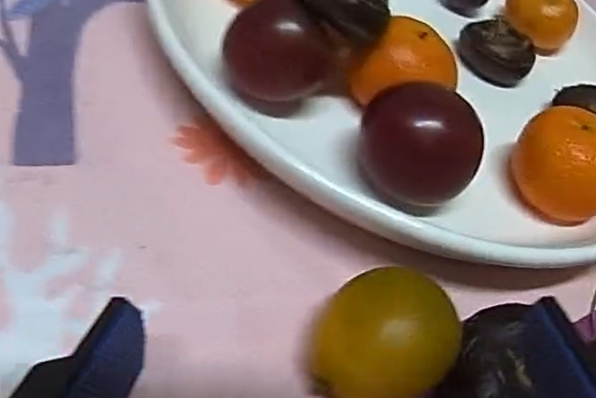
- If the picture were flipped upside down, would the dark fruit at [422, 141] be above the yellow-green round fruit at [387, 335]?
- no
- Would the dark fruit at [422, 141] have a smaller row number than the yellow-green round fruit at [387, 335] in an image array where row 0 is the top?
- yes
